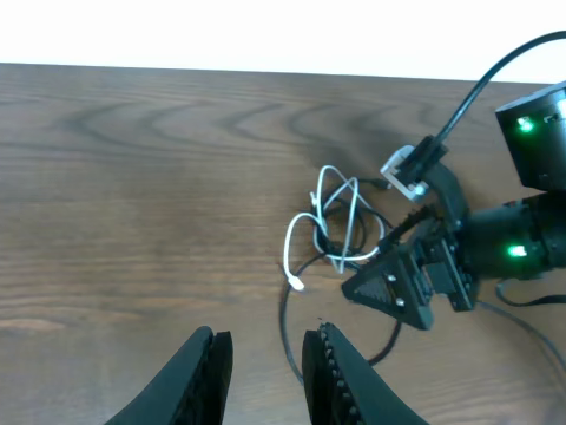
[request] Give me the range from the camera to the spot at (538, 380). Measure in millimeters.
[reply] 494 mm.
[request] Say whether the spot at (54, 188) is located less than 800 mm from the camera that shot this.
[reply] Yes.
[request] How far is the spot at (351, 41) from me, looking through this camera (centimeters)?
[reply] 58.6 cm.
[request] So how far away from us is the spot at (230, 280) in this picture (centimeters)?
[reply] 43.8 cm.
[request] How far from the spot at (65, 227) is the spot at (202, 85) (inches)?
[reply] 10.8 in.
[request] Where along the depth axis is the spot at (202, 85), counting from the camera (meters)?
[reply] 0.551 m.
